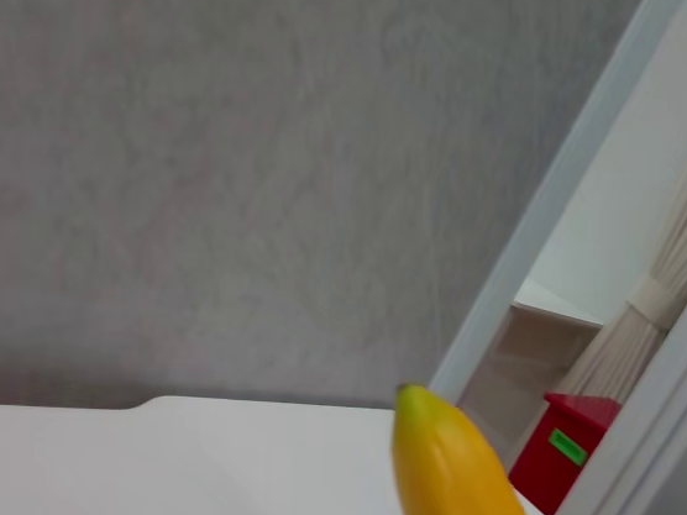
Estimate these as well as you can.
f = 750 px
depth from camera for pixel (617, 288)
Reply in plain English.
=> From the viewpoint of this photo, pixel (617, 288) is 194.6 centimeters away.
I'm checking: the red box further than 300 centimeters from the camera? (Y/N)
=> N.
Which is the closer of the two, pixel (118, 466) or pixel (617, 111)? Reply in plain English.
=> Of pixel (118, 466) and pixel (617, 111), nearest the camera position is pixel (118, 466).
